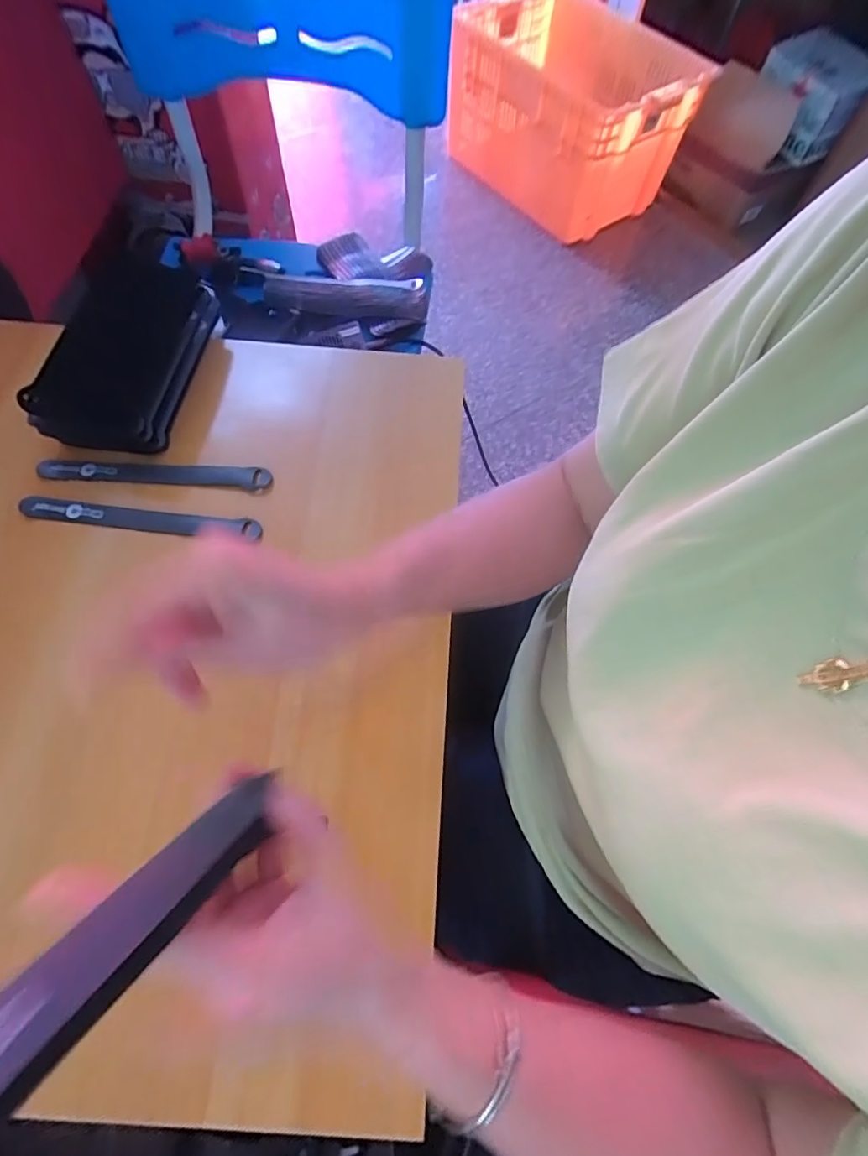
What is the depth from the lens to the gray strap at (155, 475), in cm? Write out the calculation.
Edges: (36, 472), (273, 479)
Physical span across the view: about 20.5 cm
Span in pixels = sqrt((273 - 36)^2 + (479 - 472)^2) = 237 px
Focal length: about 520 px
Distance = focal length * physical span / span in pixels = 520 * 20.5 / 237 = 45.0 cm
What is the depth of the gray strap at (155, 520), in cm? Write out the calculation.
Edges: (18, 506), (262, 533)
Physical span across the view: about 20.5 cm
Span in pixels = sqrt((262 - 18)^2 + (533 - 506)^2) = 245 px
Distance = focal length * physical span / span in pixels = 520 * 20.5 / 245 = 43.5 cm
